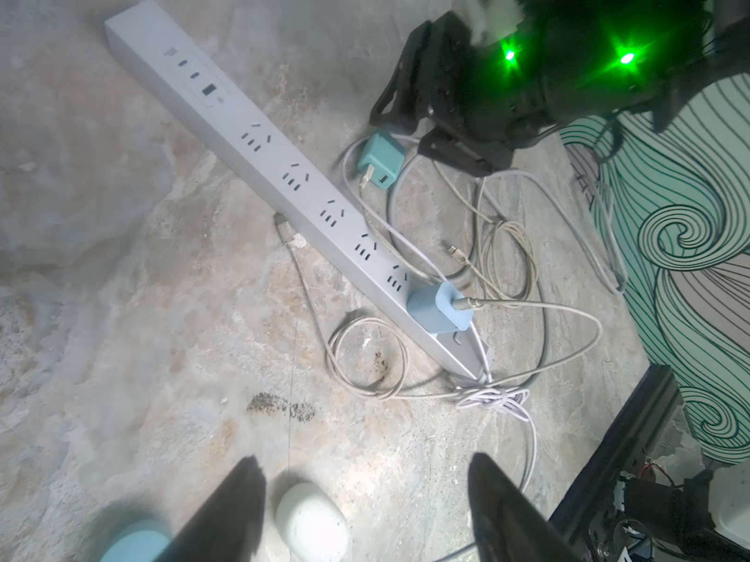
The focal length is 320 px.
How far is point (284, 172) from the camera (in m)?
0.275
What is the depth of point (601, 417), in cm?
47.4
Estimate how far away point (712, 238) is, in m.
0.517
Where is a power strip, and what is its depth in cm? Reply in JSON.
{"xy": [152, 48], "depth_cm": 24.6}
